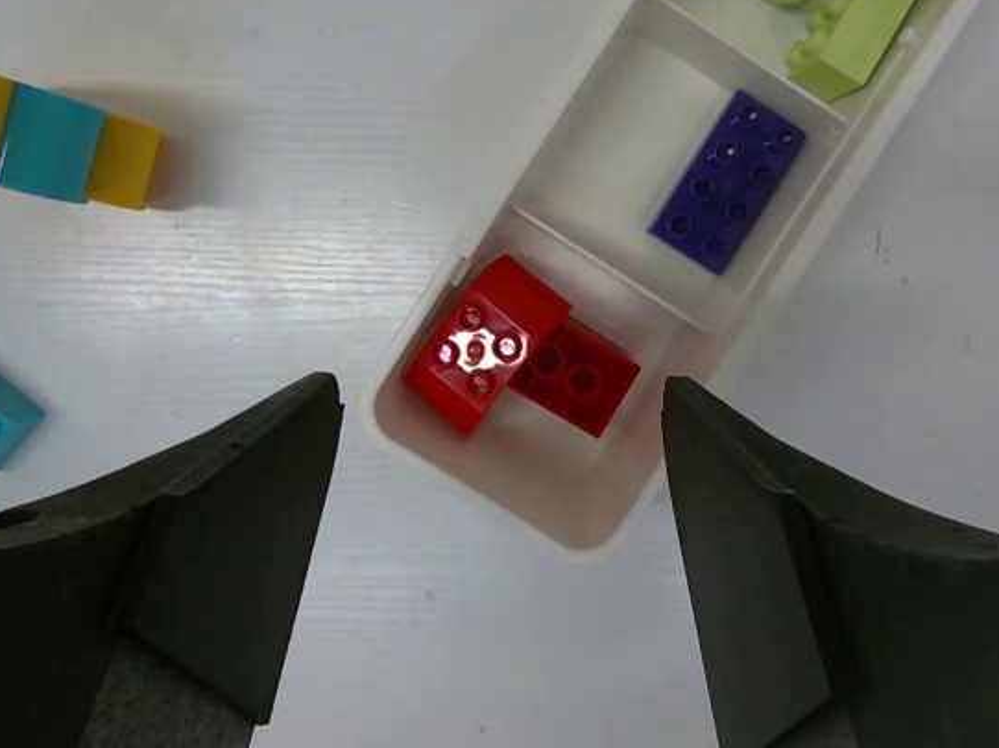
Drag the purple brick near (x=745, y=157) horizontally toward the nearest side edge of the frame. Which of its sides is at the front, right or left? right
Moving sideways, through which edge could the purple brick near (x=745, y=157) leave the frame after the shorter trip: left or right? right
